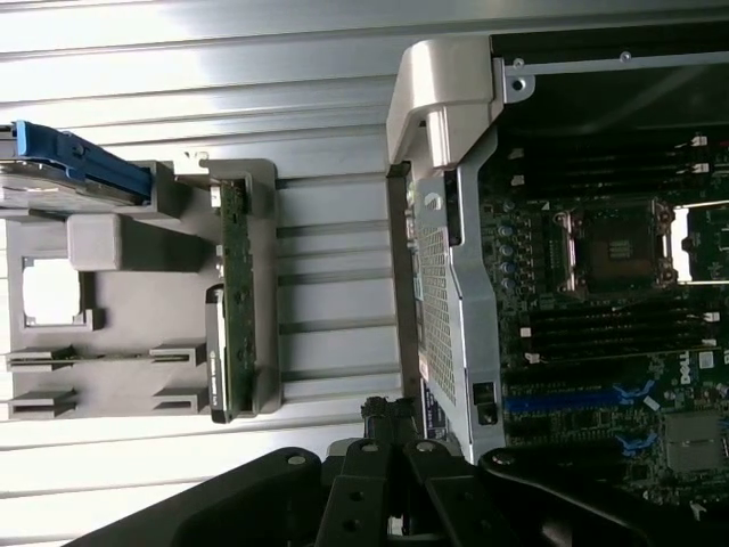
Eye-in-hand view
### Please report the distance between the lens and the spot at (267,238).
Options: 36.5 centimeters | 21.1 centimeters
36.5 centimeters

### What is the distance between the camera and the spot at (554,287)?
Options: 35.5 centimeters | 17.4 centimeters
35.5 centimeters

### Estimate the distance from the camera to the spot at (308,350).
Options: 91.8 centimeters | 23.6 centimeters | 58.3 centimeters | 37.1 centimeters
37.1 centimeters

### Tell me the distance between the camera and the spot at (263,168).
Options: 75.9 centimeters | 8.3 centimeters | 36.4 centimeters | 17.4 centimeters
36.4 centimeters

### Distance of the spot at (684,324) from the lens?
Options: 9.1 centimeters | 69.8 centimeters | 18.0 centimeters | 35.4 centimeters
35.4 centimeters

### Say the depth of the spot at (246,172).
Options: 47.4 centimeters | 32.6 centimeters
32.6 centimeters

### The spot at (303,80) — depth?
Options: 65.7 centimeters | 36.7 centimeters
36.7 centimeters

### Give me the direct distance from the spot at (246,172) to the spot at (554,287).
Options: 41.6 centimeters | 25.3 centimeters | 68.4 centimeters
25.3 centimeters

